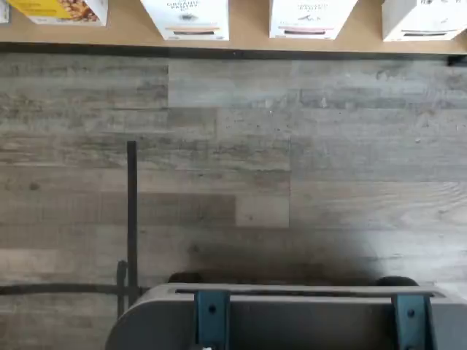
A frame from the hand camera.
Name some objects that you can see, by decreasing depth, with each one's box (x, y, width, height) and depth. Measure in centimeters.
- white box: [142, 0, 87, 40]; 70.7 cm
- white box: [270, 0, 88, 39]; 70.3 cm
- white box: [382, 0, 85, 42]; 69.3 cm

